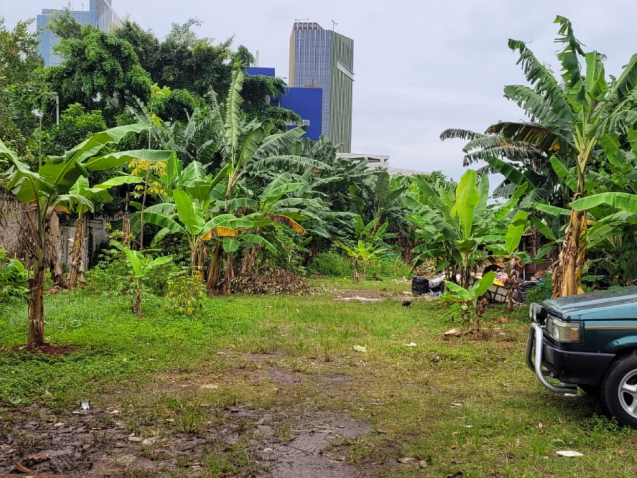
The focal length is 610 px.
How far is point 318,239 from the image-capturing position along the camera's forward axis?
74.9ft

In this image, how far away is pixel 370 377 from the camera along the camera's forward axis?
22.2ft

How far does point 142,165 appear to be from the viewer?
13.0m

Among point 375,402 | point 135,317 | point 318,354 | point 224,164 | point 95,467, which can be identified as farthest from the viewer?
point 224,164

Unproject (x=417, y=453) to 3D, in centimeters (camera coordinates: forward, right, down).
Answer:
(428, 70, 153)

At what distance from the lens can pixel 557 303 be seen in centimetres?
544

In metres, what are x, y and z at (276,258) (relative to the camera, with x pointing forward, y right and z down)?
(16.38, -1.12, 0.51)

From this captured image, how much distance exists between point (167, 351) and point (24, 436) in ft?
10.2

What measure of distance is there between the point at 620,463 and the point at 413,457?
1407 mm

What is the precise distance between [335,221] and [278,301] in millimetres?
9718

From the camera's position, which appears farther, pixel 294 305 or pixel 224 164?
pixel 224 164

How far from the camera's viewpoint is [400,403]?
5.63 meters

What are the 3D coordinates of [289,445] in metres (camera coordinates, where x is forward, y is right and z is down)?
(4.49, -0.21, 1.52)

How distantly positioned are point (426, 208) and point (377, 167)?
1786 centimetres

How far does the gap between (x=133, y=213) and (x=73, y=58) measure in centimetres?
1630

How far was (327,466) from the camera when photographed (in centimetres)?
407

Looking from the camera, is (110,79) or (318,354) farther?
(110,79)

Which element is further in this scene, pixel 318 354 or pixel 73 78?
pixel 73 78

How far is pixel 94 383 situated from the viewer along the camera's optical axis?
20.1 ft

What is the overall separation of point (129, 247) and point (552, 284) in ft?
27.7

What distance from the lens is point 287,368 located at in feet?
23.4

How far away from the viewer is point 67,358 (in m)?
7.00

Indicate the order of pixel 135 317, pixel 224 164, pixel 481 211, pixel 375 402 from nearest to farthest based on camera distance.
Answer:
pixel 375 402
pixel 135 317
pixel 481 211
pixel 224 164
